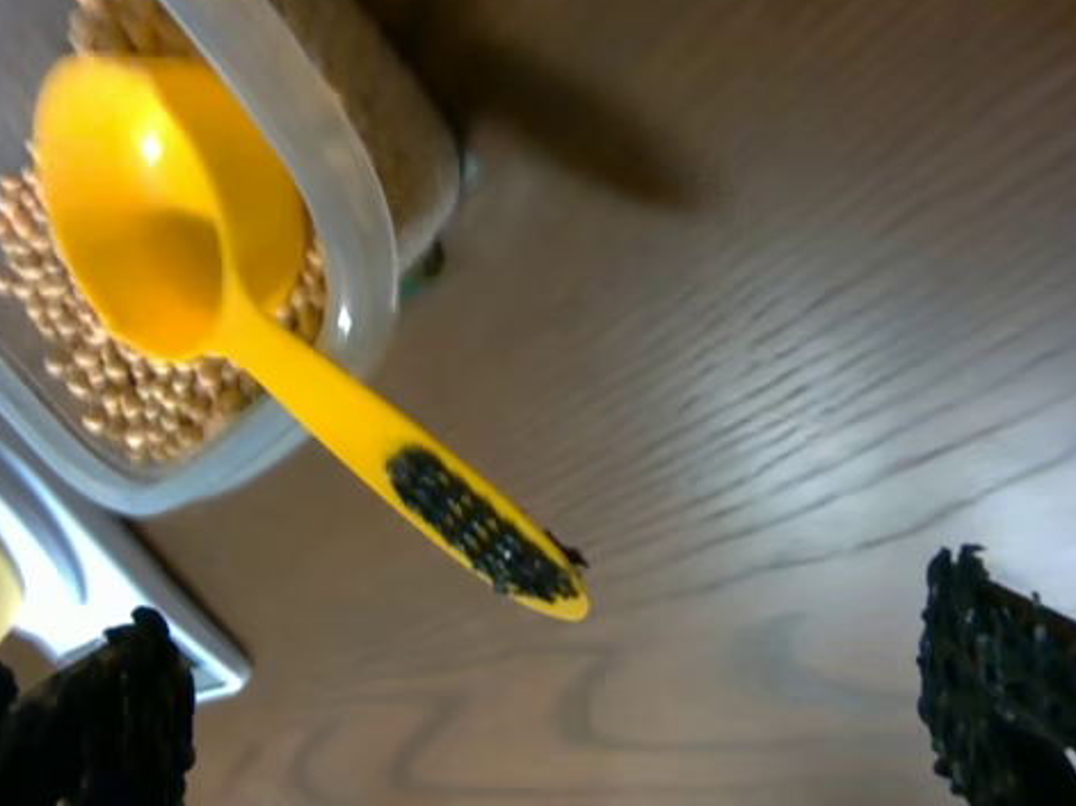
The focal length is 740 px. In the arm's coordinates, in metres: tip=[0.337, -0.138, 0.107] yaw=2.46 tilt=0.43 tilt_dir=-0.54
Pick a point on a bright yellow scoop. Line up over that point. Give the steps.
Bright yellow scoop: at (174, 204)
Spot straight below the gripper: (719, 329)
Gap right in the picture ≈ -0.117 m
Gap up in the picture ≈ 0.034 m
Picture right, in the arm's axes = (cos(yaw), sin(yaw)) = (cos(2.46), sin(2.46)) = (-0.777, 0.630)
Picture up, in the arm's axes = (-sin(yaw), cos(yaw)) = (-0.630, -0.777)
Move = gap right × picture right + gap up × picture up = -0.117 × (-0.777, 0.630) + 0.034 × (-0.630, -0.777) = (0.069, -0.100) m
Target = tip + move = (0.337, -0.138) + (0.069, -0.100) = (0.406, -0.238) m
Length of the move = √(0.069² + (-0.100)²) = 0.121 m
Lined up before moving (within 0.02 m)? 0.121 ≥ 0.02, so no
